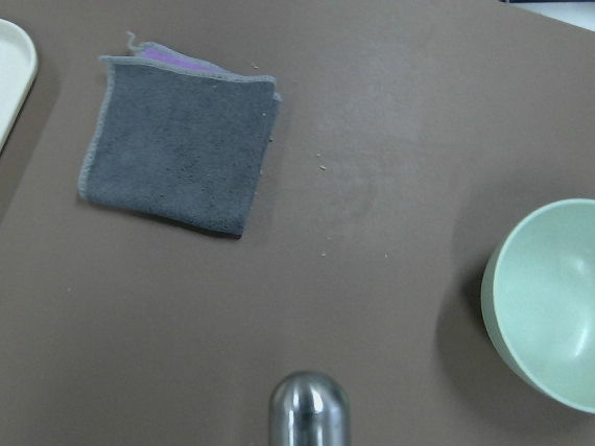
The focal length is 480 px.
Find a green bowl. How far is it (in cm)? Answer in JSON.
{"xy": [542, 279], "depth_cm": 35.0}
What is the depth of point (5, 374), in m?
0.322
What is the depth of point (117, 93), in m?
0.358
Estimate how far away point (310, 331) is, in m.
0.342
